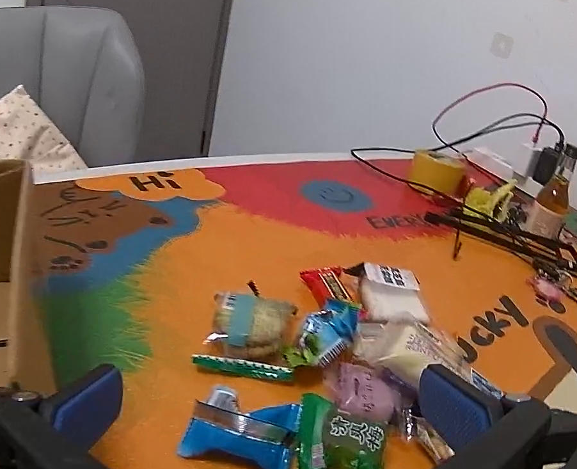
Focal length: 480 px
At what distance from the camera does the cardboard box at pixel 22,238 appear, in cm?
That's 20.6cm.
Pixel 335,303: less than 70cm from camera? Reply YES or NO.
YES
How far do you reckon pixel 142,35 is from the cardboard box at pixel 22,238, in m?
approx 1.883m
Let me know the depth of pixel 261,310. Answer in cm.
33.1cm, roughly.
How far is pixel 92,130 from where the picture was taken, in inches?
It's roughly 39.1in from the lens.
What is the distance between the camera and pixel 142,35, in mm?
It's roughly 1820mm from the lens.
